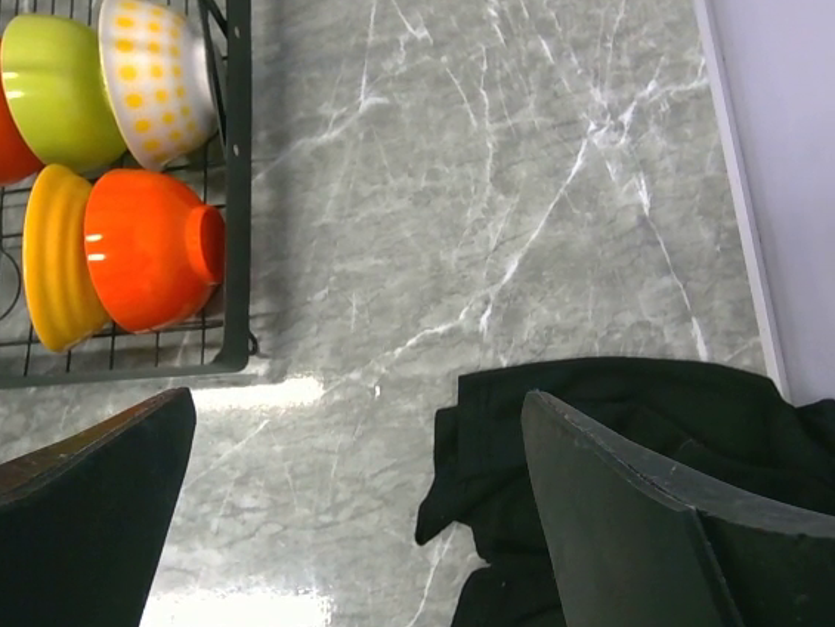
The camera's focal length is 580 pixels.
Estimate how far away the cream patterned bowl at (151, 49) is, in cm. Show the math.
Real span ≈ 6.5 cm
Edge pixels: (106, 83), (206, 68)
Span in the image = √((206 - 106)² + (83 - 68)²) = 101 px
Depth = focal length · real span / span in the image = 580 · 6.5 / 101 = 37.3 cm
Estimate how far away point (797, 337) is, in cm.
38.2
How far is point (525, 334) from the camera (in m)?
0.409
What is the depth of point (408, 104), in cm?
45.4
